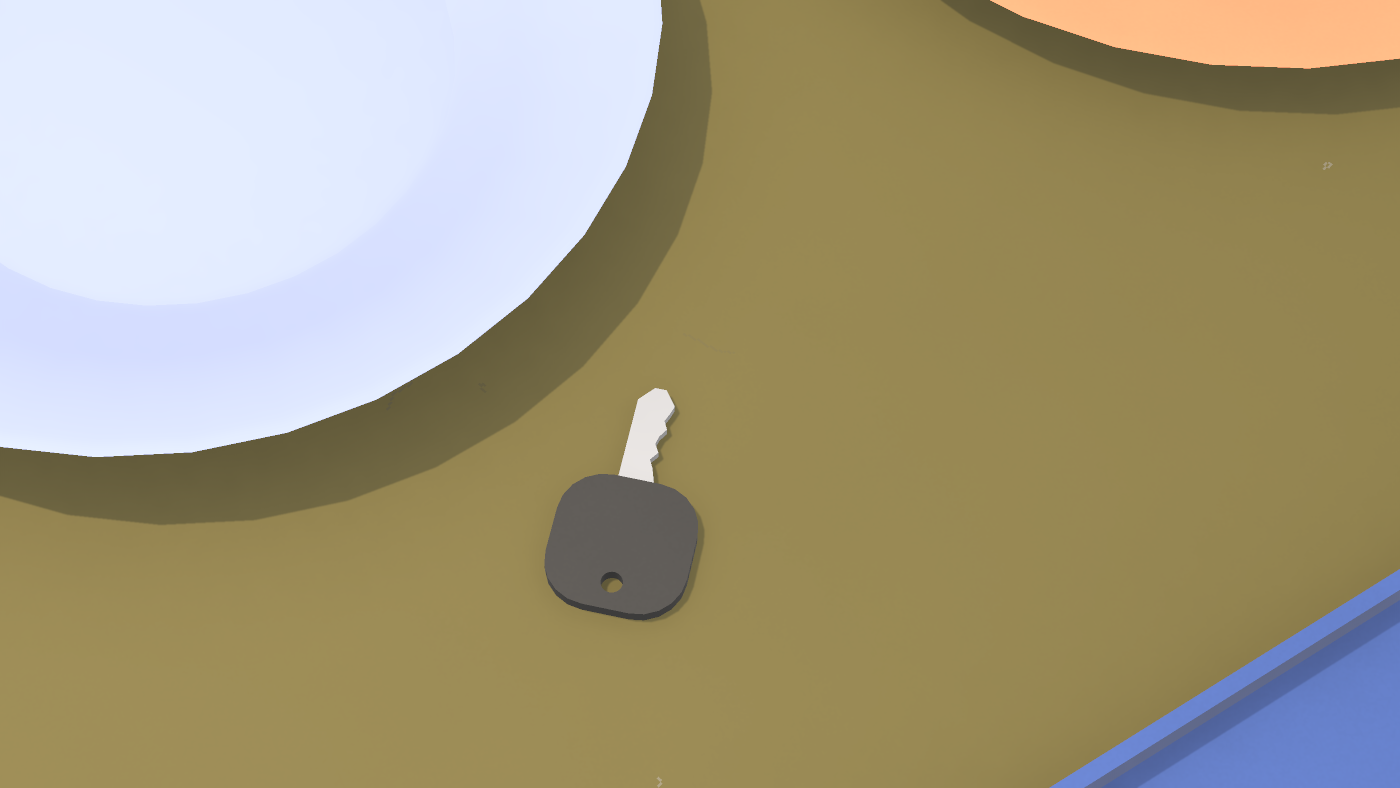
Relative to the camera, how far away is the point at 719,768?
1.383 feet

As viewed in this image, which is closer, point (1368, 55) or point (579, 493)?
point (579, 493)

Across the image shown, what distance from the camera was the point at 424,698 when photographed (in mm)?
427

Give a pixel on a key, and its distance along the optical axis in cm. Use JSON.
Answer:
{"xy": [625, 530], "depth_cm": 43.9}

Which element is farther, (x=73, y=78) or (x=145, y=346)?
(x=73, y=78)

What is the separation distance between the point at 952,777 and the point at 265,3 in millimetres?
206

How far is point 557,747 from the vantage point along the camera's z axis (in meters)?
0.42

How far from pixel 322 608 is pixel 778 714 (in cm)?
8.3

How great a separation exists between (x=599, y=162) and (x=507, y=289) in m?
0.03

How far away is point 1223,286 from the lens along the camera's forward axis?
0.47m

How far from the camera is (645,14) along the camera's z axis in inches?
18.37

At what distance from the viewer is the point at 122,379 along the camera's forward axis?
1.441 feet

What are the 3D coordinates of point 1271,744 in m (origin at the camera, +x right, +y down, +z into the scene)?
(0.099, 0.060, 0.422)

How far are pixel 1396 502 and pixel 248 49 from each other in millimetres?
237

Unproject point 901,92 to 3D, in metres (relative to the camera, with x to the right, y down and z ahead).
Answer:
(0.040, -0.060, 0.487)

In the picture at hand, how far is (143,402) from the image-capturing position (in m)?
0.43

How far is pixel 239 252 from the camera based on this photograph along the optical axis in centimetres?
46.3
